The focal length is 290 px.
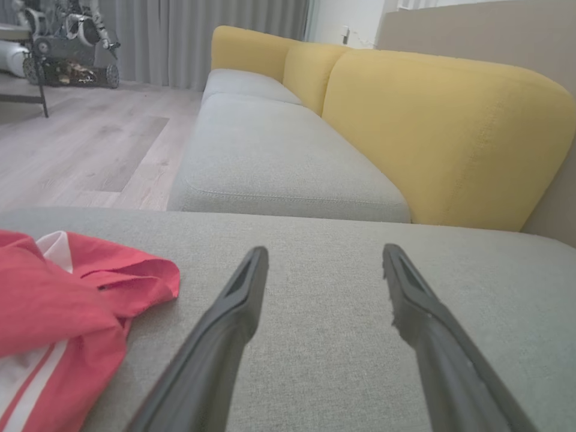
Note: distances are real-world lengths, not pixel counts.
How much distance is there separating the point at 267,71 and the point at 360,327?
270.6 centimetres

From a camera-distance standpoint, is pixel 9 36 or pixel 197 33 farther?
pixel 197 33

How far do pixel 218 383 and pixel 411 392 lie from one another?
0.223 meters

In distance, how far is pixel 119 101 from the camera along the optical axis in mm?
2462

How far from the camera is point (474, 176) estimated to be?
0.619m

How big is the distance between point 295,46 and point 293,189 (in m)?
2.102

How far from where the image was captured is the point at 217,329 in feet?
0.244

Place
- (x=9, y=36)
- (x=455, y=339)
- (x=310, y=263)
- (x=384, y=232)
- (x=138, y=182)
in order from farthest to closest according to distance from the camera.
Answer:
1. (x=9, y=36)
2. (x=138, y=182)
3. (x=384, y=232)
4. (x=310, y=263)
5. (x=455, y=339)

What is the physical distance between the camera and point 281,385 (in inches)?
8.69

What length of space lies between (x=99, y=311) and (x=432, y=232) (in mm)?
481

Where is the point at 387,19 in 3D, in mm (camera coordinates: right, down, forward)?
(544, -1075, 1570)

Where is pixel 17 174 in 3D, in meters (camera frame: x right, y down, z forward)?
(-1.033, -0.159, 1.214)

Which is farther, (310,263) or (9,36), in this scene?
(9,36)

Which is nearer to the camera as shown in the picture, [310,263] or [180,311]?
[180,311]

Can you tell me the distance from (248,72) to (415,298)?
2690 mm

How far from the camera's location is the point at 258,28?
10.549 ft

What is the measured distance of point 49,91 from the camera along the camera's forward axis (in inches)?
93.49

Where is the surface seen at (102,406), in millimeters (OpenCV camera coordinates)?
(-123, 127, 200)

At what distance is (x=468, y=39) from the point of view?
3.283 ft

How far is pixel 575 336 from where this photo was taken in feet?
0.960

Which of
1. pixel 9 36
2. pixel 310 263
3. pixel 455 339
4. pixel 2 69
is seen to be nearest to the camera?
pixel 455 339

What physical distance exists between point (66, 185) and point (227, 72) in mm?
1560

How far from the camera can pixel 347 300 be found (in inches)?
11.93
